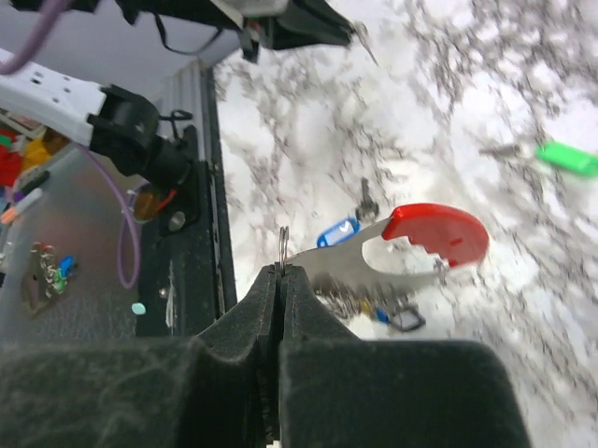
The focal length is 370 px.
Q1. In the actual world, point (41, 166) is how far from point (483, 62)? Report lengths in mm. Return JSON.
A1. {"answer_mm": 963}

Q2. From the camera, how far is point (222, 215)? Report lengths in mm. Return JSON.
A2. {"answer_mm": 480}

Q3. Which of point (553, 105) and point (483, 62) is the camera farther from? Return JSON.
A3. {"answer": "point (483, 62)"}

Q4. How far into the scene is point (421, 60), counting from the camera? Report lengths in mm. Return JSON.
A4. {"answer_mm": 420}

Q5. In terms of distance from the camera, does point (499, 276) exceed point (226, 292)? Return JSON.
A5. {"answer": false}

Q6. Estimate, in the real 3D scene, the distance from point (226, 292) to point (421, 60). Report lengths in mm. Return JSON.
A6. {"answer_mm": 350}

Q7. Where along the depth axis is point (41, 166), counting from the camera? Report lengths in mm. Return JSON.
A7. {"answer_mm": 879}

